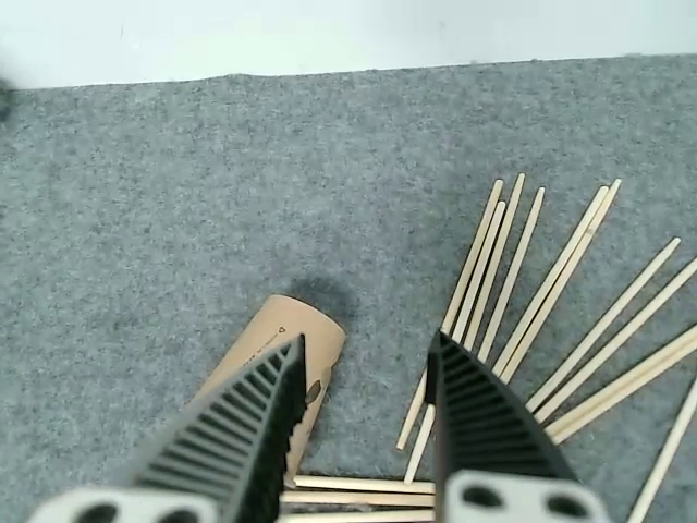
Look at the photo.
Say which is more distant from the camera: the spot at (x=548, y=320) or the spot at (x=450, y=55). the spot at (x=450, y=55)
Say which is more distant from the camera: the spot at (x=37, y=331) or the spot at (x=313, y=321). the spot at (x=37, y=331)
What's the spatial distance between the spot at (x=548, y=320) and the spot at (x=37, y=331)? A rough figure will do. 334mm
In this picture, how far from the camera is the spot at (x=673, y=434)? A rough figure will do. 288mm
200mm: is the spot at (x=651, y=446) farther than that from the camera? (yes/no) yes
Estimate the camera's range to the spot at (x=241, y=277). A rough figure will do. 332mm
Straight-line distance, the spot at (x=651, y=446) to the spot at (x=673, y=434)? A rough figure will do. 15mm
